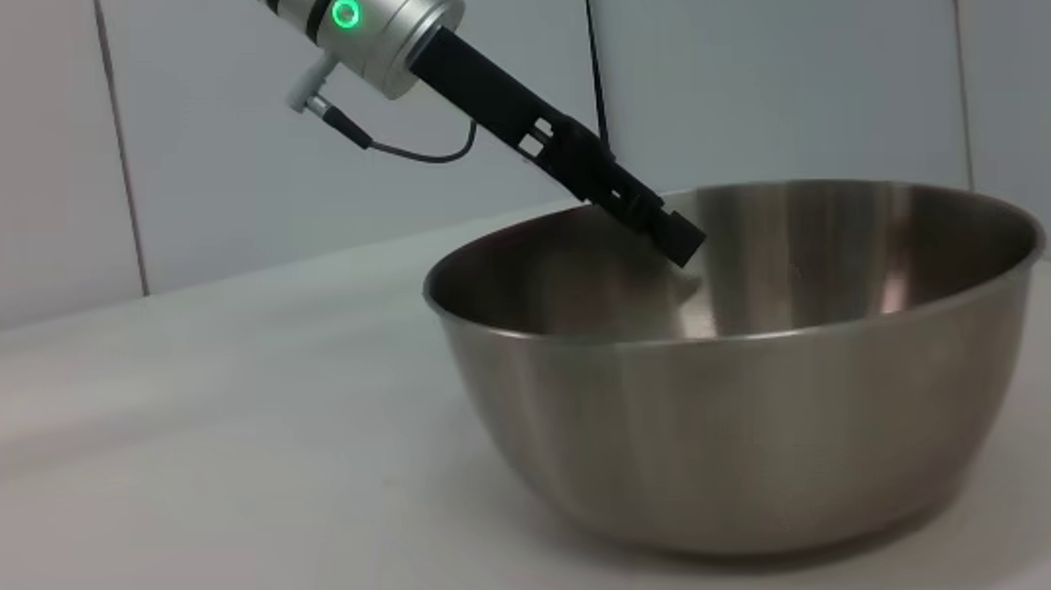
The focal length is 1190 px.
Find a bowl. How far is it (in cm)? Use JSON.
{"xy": [764, 415], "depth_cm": 35.0}
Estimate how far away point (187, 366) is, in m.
0.67
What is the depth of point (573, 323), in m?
0.50
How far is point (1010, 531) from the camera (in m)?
0.39
